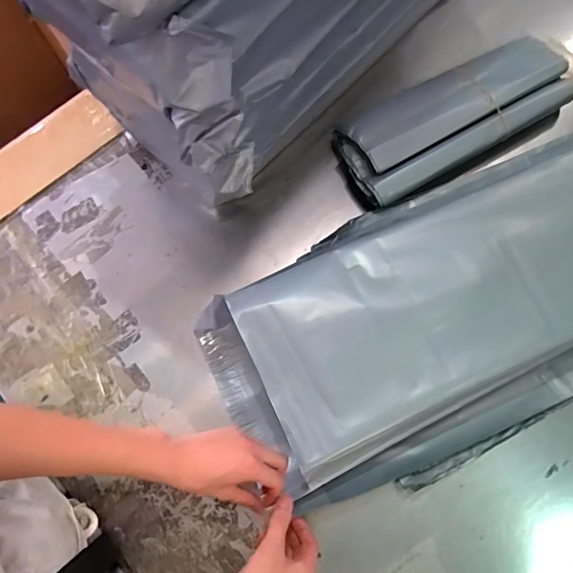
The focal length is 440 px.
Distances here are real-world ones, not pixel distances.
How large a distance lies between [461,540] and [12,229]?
0.743 m

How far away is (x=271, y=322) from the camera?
49.2 centimetres

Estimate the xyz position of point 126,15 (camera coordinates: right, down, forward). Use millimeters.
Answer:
(-116, -196, 329)

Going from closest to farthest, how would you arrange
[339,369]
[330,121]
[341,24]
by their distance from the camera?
1. [339,369]
2. [341,24]
3. [330,121]

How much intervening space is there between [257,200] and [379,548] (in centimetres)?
52.7

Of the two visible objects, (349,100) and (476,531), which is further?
(349,100)

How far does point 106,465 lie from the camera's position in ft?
1.328

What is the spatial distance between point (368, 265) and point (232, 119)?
0.740 ft

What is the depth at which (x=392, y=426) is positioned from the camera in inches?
18.78

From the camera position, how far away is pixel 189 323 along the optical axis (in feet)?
2.033

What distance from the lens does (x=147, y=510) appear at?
0.546 metres

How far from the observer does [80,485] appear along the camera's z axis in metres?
0.551

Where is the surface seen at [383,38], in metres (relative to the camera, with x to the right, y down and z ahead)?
(0.153, -0.391, 0.711)

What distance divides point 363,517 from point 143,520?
27.4cm

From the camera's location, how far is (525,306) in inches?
19.69

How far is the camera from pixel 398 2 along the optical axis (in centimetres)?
67.7

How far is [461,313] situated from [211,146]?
341mm

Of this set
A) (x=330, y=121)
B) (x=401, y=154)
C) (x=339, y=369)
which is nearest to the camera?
(x=339, y=369)

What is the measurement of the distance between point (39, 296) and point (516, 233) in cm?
64.1

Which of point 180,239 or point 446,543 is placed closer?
point 446,543

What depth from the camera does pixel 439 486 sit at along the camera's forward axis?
54.2cm

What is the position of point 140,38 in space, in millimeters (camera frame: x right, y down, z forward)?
(-118, -201, 368)

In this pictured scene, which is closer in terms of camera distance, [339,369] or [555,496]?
[339,369]
